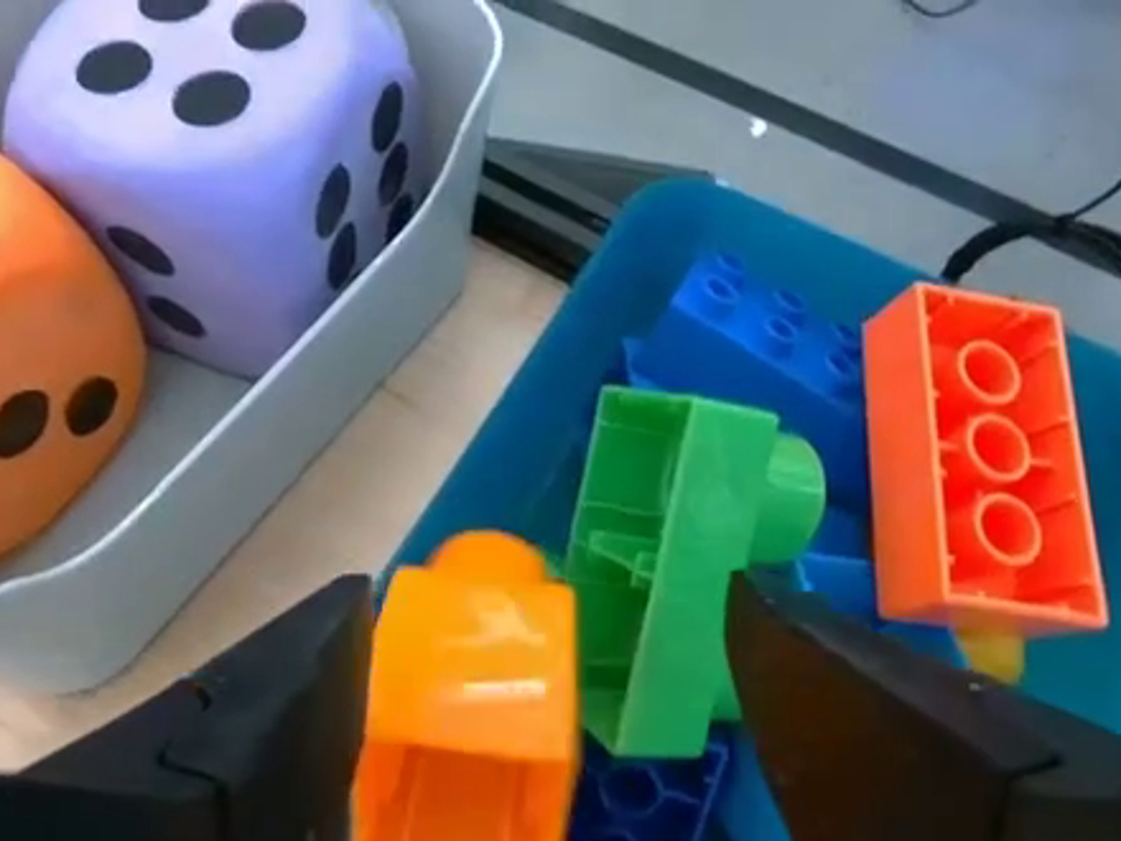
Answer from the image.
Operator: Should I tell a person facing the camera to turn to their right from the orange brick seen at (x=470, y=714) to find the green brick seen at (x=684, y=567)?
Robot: no
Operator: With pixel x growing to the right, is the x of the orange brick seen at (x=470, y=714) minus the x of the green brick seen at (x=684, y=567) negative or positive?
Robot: negative
